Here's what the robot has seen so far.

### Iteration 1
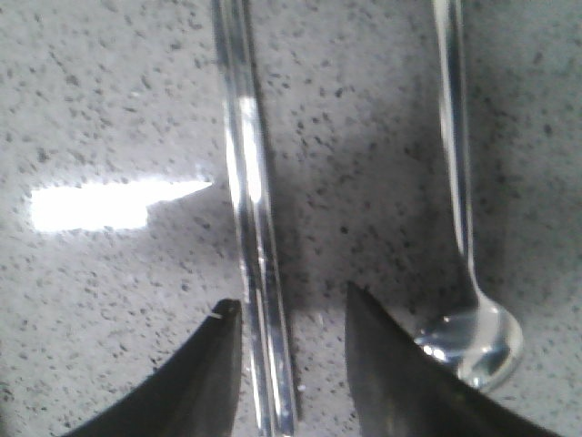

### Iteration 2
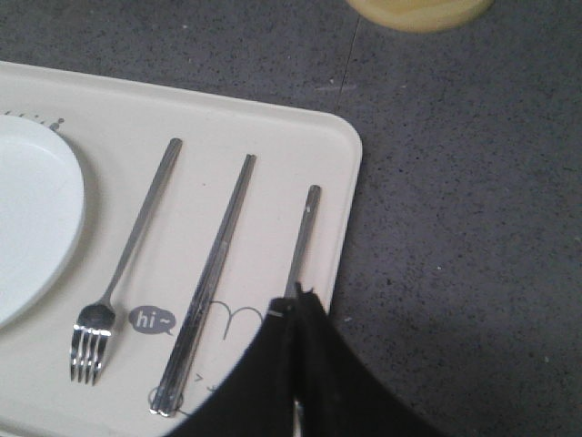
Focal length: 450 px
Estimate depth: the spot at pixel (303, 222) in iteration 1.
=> About 0.141 meters.
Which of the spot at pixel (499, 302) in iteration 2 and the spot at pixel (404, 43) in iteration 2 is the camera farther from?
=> The spot at pixel (404, 43) in iteration 2, it's more distant.
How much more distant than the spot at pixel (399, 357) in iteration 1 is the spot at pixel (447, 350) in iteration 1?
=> Approximately 0.070 meters.
